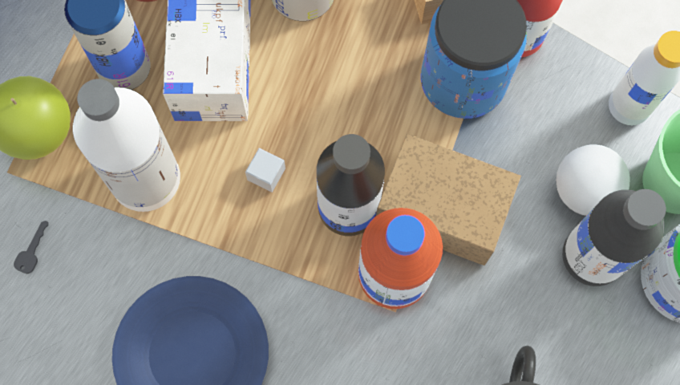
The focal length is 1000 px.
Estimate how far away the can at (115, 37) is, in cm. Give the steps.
Physical span: about 5.1 cm
Edges: (84, 51), (136, 29)
Span in pixels = sqrt((136 - 84)^2 + (51 - 29)^2) = 56 px
Distance from the camera = focal length * physical span / span in pixels = 1000 * 5.1 / 56 = 91.1 cm
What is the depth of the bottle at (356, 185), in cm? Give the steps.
Physical span: about 5.5 cm
Edges: (317, 185), (382, 185)
Span in pixels = 382 - 317 = 65 px
Distance from the camera = focal length * physical span / span in pixels = 1000 * 5.5 / 65 = 84.6 cm
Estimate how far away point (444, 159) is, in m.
0.908
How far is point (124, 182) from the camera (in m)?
0.861
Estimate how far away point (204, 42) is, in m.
0.924
